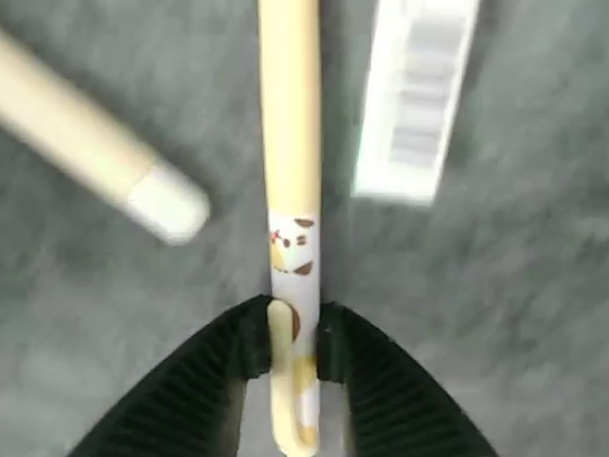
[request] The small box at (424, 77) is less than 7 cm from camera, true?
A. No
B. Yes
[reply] A
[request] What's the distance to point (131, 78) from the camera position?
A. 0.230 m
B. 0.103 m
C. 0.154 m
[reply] B
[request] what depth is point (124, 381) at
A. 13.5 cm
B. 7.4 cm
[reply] A
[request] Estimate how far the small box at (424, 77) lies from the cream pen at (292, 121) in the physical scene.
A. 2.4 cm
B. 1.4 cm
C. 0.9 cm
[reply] A
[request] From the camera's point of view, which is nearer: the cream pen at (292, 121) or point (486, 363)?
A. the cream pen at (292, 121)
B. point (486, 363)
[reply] A
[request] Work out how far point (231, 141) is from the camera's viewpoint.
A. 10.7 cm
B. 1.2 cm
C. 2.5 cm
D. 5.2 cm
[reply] A
